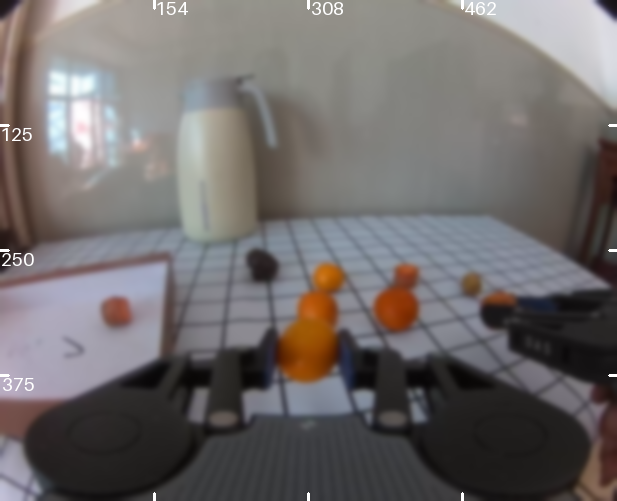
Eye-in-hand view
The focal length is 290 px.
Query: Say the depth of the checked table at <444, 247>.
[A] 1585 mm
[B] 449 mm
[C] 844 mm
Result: [B] 449 mm
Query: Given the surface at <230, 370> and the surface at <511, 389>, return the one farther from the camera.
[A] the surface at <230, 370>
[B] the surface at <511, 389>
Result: [A] the surface at <230, 370>
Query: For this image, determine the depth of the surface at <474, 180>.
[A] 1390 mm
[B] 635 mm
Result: [B] 635 mm
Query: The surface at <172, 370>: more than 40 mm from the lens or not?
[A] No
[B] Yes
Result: [B] Yes
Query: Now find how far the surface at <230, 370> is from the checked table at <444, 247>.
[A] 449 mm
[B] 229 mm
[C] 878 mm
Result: [A] 449 mm
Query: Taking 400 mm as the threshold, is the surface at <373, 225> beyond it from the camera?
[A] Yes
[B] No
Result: [A] Yes
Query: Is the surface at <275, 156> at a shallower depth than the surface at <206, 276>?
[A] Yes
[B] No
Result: [B] No
